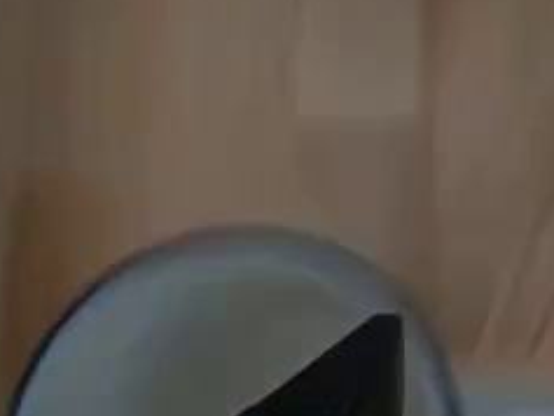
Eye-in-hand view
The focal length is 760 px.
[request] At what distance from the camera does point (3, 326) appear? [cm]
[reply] The distance between the lens and point (3, 326) is 26.7 cm.
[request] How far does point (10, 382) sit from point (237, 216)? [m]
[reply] The Euclidean distance from point (237, 216) to point (10, 382) measures 0.088 m.
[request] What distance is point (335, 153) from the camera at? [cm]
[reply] In this image, the depth of point (335, 153) is roughly 25.4 cm.
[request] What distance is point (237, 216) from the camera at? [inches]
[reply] The distance between the lens and point (237, 216) is 10.1 in.
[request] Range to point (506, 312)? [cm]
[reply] Point (506, 312) is at a depth of 23.5 cm.
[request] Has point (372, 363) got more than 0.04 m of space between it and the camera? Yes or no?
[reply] Yes
